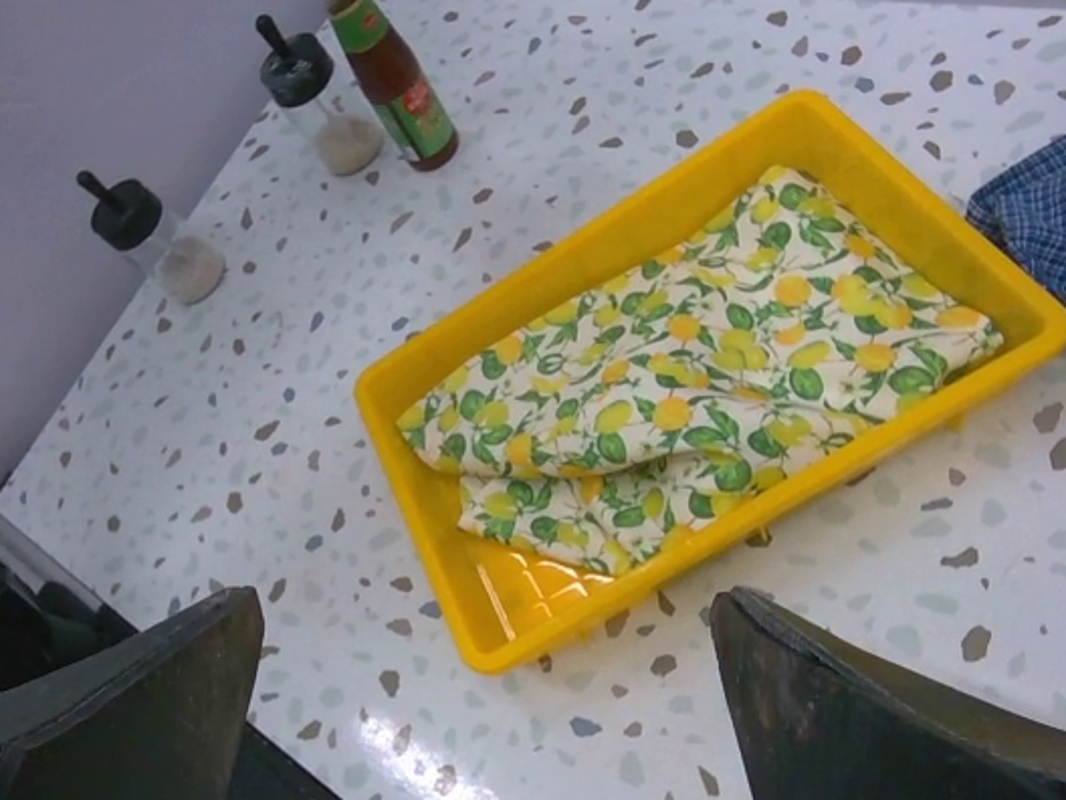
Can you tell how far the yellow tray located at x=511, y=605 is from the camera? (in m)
0.528

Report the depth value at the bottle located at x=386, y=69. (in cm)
62.9

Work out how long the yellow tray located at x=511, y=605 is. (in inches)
14.5

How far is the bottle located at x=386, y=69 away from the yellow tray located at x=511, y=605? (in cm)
43.5

